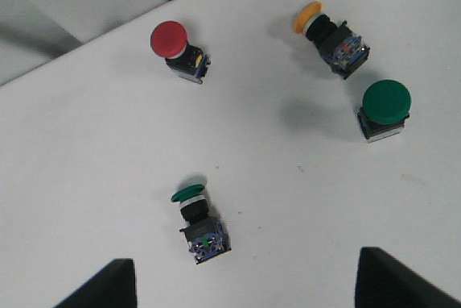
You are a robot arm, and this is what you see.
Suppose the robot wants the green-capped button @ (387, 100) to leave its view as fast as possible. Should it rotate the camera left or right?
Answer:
left
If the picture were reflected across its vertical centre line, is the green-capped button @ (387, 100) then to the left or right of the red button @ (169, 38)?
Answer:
left
